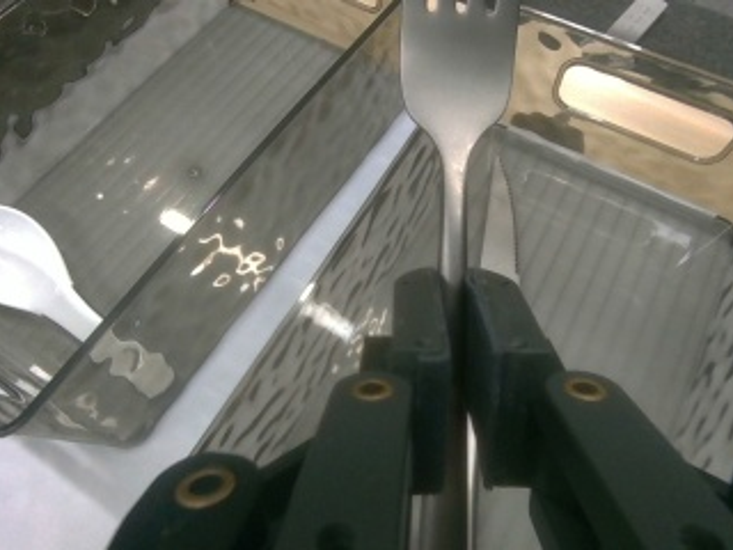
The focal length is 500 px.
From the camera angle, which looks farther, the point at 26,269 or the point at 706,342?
the point at 26,269

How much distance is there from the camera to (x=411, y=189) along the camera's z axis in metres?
0.217

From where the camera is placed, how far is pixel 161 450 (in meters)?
0.229

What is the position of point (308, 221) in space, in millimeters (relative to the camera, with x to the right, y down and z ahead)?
(-29, -28, 260)

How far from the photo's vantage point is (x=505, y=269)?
24.3cm

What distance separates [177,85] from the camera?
31.2 centimetres

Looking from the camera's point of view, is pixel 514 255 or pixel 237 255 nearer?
pixel 237 255

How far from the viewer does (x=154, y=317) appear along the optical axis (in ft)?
0.625

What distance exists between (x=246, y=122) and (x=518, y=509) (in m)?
0.248

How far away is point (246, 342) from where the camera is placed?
24.6 cm

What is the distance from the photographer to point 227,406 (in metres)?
0.159

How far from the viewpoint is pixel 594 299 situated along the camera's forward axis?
237 mm

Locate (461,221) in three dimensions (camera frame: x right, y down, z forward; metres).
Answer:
(0.017, -0.010, 0.089)

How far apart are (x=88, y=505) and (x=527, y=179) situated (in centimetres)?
26.0

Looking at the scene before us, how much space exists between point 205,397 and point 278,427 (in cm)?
5.0

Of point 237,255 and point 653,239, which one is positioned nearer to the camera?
point 237,255

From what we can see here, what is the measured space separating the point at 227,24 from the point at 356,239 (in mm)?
226

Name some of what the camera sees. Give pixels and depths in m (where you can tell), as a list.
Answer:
- fork [454,69]
- white spoon [1,266]: 0.252 m
